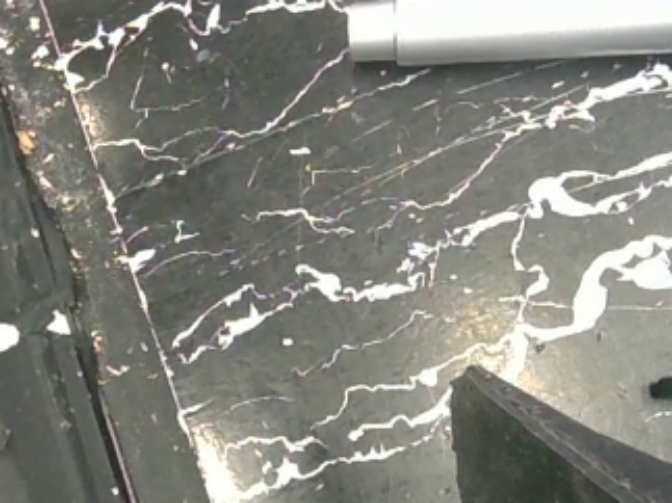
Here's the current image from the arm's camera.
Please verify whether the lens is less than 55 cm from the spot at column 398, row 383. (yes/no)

Yes.

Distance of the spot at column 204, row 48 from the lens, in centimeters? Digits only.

38.9

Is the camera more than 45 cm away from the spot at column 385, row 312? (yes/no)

No.

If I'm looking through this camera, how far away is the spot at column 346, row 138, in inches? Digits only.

14.6

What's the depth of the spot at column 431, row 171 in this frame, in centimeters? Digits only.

36.4

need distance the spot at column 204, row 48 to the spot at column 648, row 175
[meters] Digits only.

0.204

